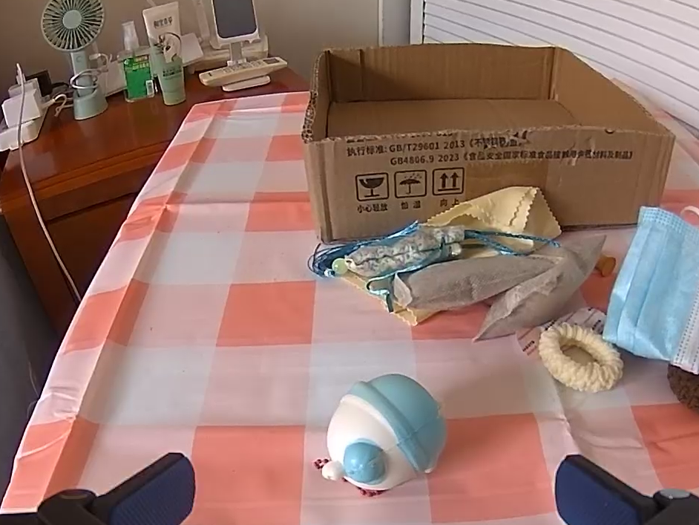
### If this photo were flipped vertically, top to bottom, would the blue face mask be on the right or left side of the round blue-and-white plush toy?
Right

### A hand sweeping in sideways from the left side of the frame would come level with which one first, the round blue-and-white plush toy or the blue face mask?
The round blue-and-white plush toy

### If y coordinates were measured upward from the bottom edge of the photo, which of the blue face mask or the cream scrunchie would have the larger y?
The blue face mask

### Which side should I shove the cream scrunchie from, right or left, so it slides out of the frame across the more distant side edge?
Right

